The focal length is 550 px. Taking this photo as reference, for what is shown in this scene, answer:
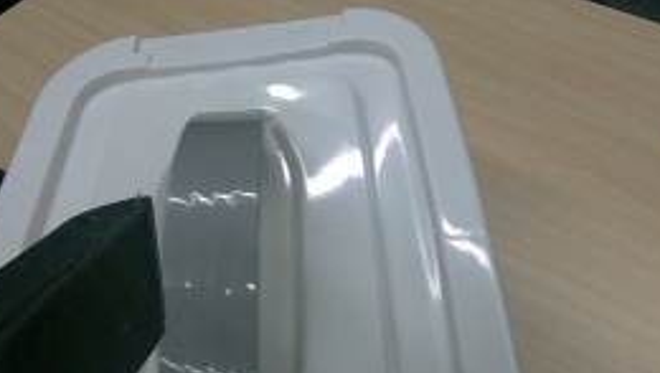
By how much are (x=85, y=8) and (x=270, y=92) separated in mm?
341

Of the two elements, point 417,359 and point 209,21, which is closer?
point 417,359

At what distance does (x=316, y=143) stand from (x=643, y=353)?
0.20 m

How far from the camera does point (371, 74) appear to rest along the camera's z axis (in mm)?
227

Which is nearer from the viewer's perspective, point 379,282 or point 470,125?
point 379,282

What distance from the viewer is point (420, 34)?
0.746 feet

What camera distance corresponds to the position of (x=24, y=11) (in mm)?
502

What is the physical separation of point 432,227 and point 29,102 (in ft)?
1.21

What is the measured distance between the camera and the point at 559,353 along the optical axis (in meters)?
0.28

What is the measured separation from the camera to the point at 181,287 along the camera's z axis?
0.514 ft

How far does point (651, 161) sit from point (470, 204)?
0.22m

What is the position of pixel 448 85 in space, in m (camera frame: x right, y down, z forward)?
(0.046, -0.040, 0.211)

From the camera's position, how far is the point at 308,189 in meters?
0.20

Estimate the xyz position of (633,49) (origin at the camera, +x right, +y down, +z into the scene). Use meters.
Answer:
(0.223, -0.101, 0.385)

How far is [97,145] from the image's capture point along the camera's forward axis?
0.23 metres

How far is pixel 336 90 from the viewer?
0.23m

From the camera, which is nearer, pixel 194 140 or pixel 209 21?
pixel 194 140
